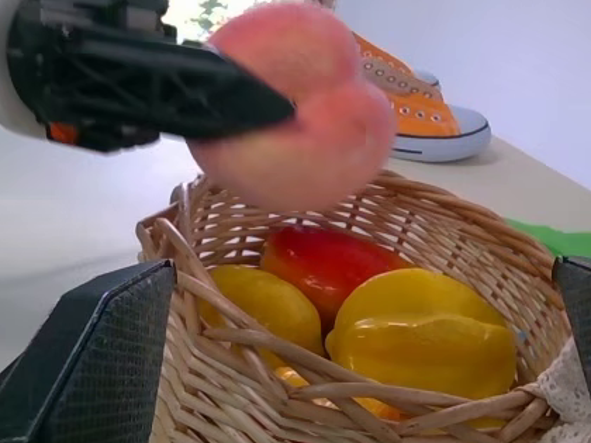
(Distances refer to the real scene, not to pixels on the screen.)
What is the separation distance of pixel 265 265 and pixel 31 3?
161mm

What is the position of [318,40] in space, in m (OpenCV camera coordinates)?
(0.008, -0.058, 0.182)

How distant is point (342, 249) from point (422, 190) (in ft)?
0.193

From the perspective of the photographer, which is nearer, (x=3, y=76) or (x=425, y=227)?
(x=3, y=76)

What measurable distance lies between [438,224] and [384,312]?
0.089 meters

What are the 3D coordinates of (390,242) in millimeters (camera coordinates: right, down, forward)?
(55, 13, 321)

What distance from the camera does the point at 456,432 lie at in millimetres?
147

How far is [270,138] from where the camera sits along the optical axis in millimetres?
178

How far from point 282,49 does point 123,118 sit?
0.178 feet

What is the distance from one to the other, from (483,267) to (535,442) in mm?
155

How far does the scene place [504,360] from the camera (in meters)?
0.249

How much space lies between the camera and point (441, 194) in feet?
0.996

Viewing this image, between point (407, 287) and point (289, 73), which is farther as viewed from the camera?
point (407, 287)

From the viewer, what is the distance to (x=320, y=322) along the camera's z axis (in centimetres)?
26.8

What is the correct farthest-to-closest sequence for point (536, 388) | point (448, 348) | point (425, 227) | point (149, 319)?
1. point (425, 227)
2. point (448, 348)
3. point (536, 388)
4. point (149, 319)

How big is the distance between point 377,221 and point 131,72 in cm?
18.9

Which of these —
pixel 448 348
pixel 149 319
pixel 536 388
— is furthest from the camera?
pixel 448 348

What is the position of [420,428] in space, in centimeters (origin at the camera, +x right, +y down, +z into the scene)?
(3.4, 5.6, 14.5)

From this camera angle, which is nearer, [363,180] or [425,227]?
[363,180]

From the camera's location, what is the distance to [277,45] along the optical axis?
0.594 ft

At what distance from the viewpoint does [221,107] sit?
164 mm

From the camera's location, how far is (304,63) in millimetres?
182

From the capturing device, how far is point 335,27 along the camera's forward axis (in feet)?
0.608
